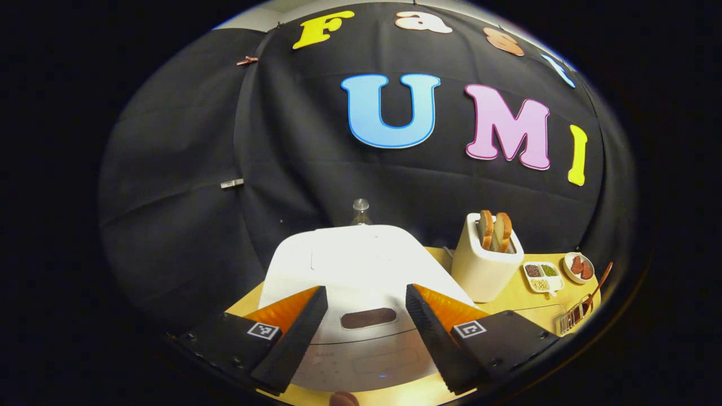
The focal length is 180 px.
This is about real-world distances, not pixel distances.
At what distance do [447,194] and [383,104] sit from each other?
38.4 cm

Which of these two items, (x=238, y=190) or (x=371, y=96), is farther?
(x=238, y=190)

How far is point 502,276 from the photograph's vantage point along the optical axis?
25.4 centimetres

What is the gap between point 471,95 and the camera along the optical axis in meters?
0.40

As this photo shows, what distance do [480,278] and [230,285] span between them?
3.312 feet

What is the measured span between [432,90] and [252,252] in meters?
1.10

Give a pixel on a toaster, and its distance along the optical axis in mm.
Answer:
[486, 259], 267 mm

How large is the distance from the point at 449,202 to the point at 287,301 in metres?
0.55

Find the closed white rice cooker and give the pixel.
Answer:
[361,264]

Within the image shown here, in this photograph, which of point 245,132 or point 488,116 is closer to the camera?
point 488,116

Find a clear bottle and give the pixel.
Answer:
[360,211]

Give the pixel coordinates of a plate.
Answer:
(579, 267)

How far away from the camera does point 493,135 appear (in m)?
0.42

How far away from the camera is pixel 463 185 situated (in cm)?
50.7

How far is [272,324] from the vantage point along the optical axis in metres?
0.07

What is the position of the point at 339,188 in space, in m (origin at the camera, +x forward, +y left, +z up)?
(0.617, 0.079, 0.066)

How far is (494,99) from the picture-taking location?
0.37 m

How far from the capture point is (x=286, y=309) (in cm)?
9.8

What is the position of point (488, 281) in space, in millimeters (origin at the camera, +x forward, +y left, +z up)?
(270, -255, -174)

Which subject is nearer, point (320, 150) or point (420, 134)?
point (420, 134)

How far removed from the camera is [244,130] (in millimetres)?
600
